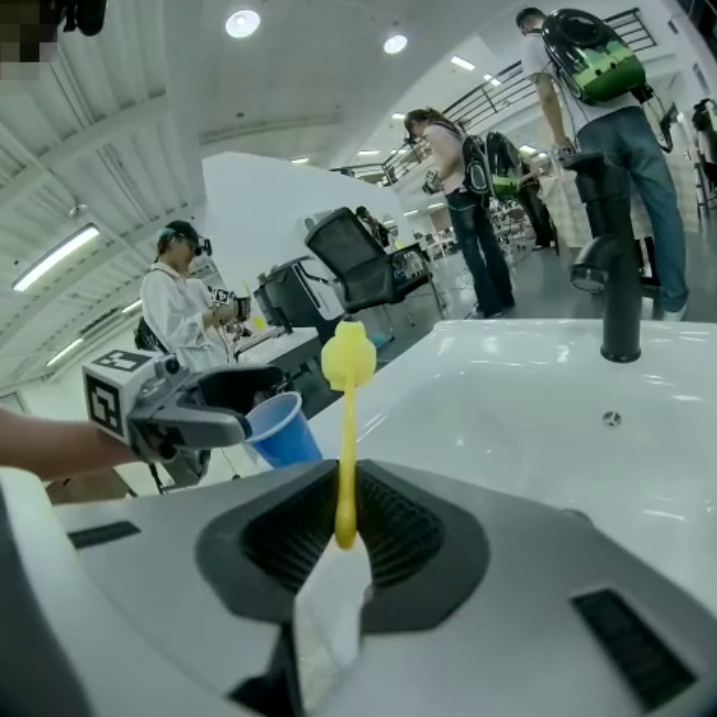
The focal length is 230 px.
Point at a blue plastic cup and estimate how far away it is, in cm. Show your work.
Pixel: (282, 440)
Opposite edges: (251, 444), (307, 424)
Apparent size = √((307 − 251)² + (444 − 424)²) = 59 px
True size ≈ 5.6 cm
Distance from the camera = focal length × true size / apparent size = 230 × 5.6 / 59 = 21.8 cm
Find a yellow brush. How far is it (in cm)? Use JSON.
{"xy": [350, 353], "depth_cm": 15.1}
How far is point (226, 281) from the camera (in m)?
2.705
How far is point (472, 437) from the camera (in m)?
0.212
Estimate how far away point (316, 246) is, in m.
1.396
